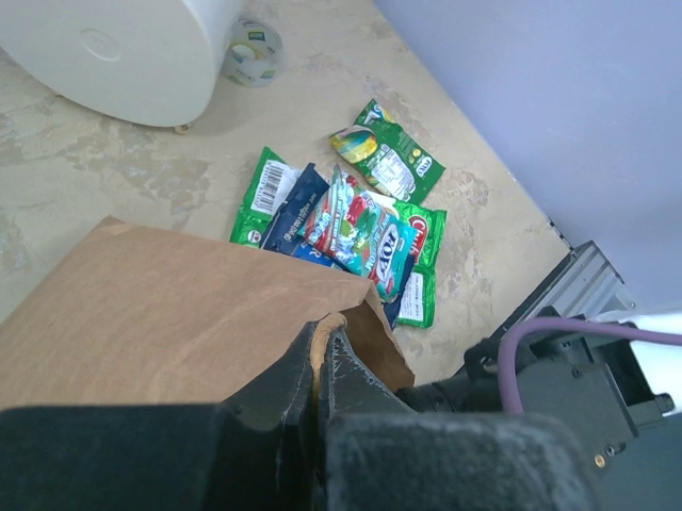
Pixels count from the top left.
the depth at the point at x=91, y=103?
about 50.0cm
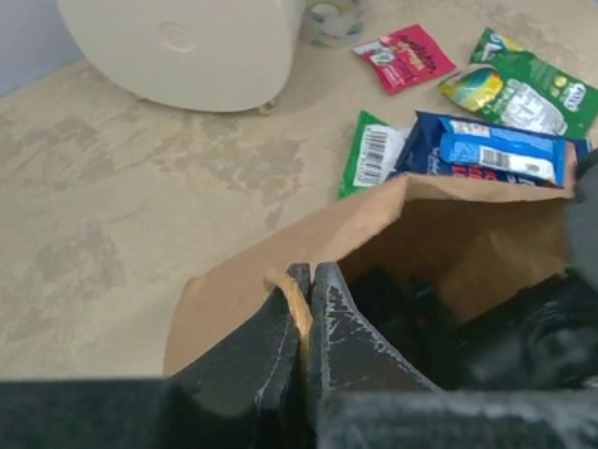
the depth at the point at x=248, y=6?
about 50.7cm
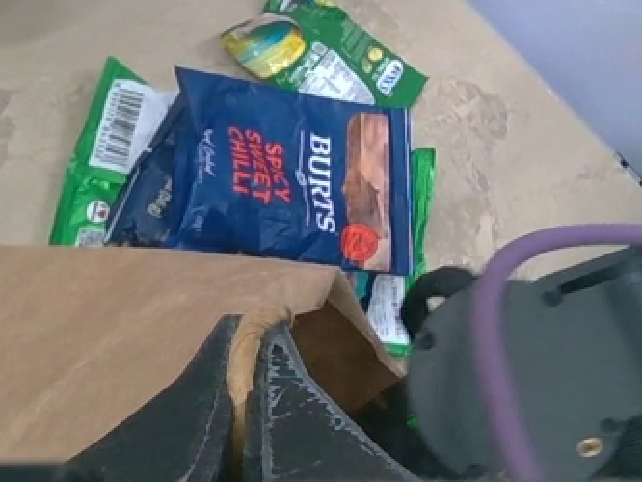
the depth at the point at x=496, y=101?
about 77.4cm
